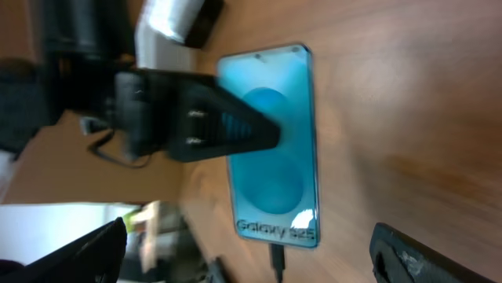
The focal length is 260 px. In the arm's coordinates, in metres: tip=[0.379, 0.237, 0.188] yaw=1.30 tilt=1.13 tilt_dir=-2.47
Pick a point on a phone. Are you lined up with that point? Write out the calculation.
Phone: pixel (265, 75)
Where the gripper would land, going straight down: (472, 204)
Error right in the image ≈ -0.050 m
Error up in the image ≈ 0.088 m
Image right, in the arm's axes = (cos(yaw), sin(yaw)) = (cos(1.30), sin(1.30)) = (0.267, 0.964)
Image up, in the arm's axes = (-sin(yaw), cos(yaw)) = (-0.964, 0.267)
Move = error right × image right + error up × image up = -0.050 × (0.267, 0.964) + 0.088 × (-0.964, 0.267) = (-0.098, -0.025) m
Goal = tip + move = (0.379, 0.237) + (-0.098, -0.025) = (0.281, 0.212) m
Length of the move = √((-0.098)² + (-0.025)²) = 0.101 m
Lined up (within 0.02 m)? 0.101 ≥ 0.02, so no
